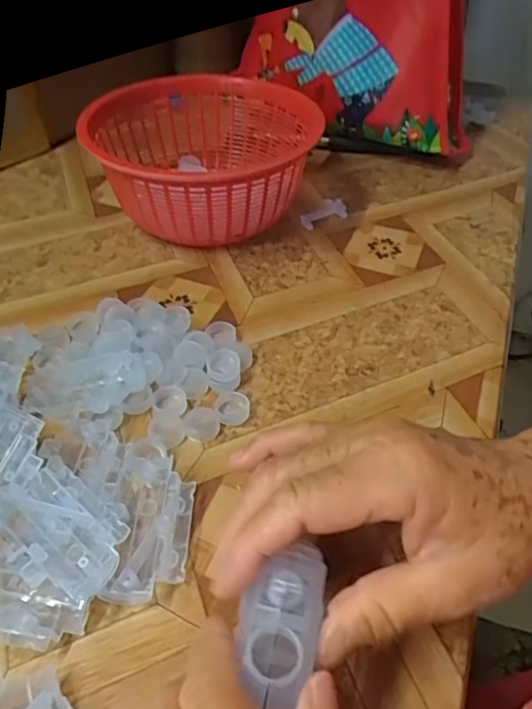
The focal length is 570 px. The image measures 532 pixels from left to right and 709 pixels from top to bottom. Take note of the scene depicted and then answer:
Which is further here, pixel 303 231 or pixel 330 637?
pixel 303 231

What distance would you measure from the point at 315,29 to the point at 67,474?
1.620 feet

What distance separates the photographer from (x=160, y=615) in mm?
253

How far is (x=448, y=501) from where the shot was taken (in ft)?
0.661

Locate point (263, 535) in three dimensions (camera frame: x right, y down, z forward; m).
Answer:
(-0.001, 0.065, 0.204)

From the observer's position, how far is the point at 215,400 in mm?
351

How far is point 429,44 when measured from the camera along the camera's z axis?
0.591 m

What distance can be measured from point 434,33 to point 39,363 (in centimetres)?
52.2

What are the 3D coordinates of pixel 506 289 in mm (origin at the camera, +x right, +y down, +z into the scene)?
(184, -50, 436)

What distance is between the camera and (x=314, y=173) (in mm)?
590

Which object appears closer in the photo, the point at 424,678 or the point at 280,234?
the point at 424,678

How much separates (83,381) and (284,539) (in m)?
0.188

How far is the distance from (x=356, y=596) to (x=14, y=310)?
0.306 meters

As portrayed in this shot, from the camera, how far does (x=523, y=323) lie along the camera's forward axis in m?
1.758

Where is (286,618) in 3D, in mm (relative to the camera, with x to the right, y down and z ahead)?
(7, 93, 200)

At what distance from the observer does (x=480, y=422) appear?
33.4 centimetres

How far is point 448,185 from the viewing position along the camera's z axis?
0.588m

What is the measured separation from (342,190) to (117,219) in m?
0.219

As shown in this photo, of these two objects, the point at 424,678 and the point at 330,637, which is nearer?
the point at 330,637

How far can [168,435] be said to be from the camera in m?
0.323

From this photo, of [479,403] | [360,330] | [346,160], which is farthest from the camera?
[346,160]

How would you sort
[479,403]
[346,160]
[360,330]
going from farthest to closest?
1. [346,160]
2. [360,330]
3. [479,403]

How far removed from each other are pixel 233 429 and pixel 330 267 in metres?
0.186
